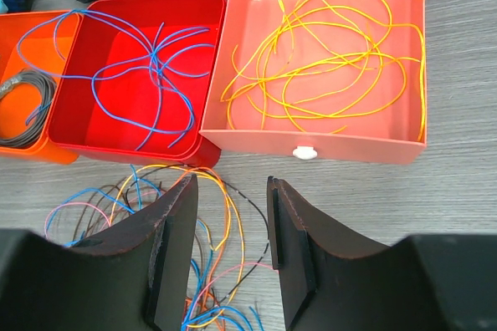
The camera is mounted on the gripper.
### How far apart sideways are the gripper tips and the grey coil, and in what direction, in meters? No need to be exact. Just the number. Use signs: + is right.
-0.29

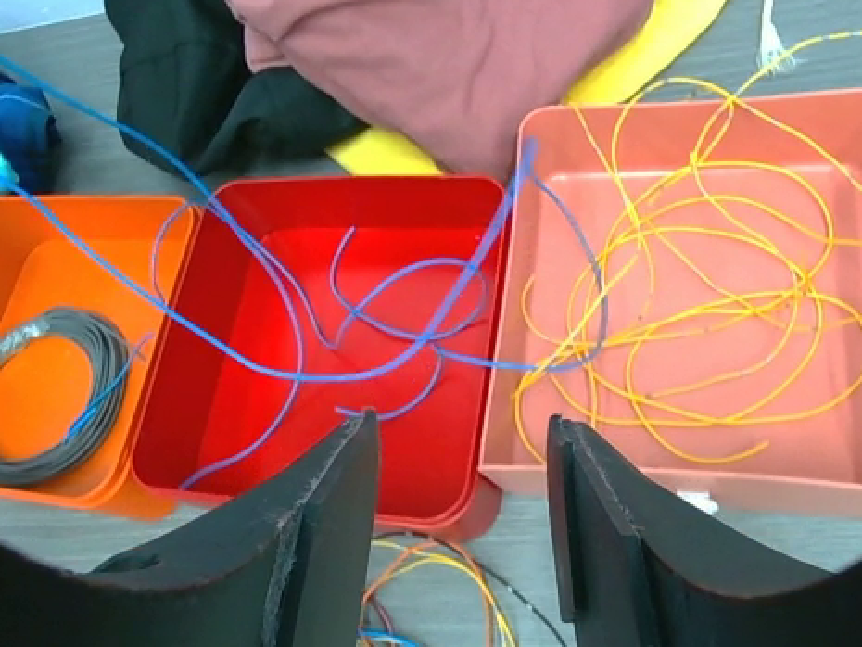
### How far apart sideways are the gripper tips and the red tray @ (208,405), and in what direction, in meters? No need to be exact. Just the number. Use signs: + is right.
-0.16

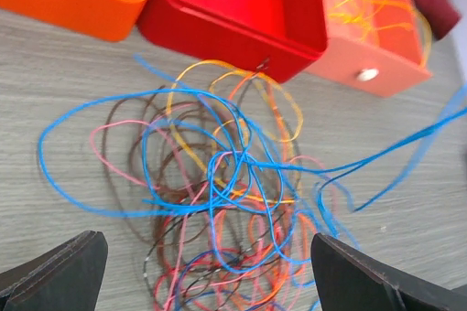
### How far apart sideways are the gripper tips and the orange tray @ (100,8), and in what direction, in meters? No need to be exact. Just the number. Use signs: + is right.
-0.08

